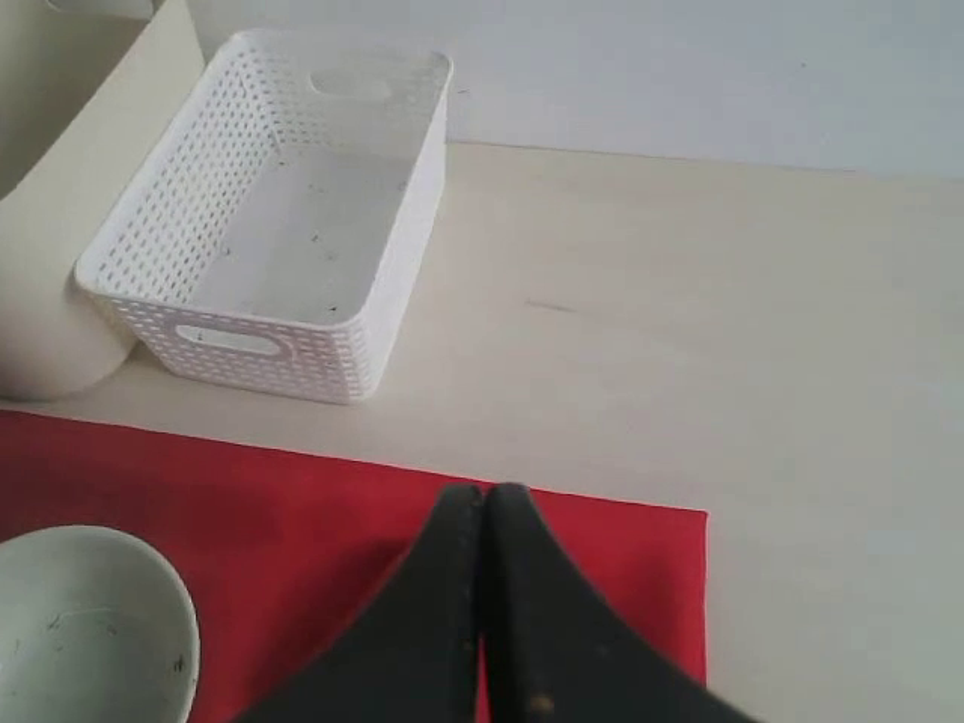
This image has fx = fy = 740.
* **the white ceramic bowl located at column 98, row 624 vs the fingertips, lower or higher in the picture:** lower
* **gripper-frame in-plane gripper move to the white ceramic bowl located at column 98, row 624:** 17 centimeters left and 17 centimeters down
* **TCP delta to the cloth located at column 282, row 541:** 9 centimeters left, 15 centimeters down and 20 centimeters forward
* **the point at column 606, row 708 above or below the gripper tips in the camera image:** below
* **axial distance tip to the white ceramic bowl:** 17 centimeters
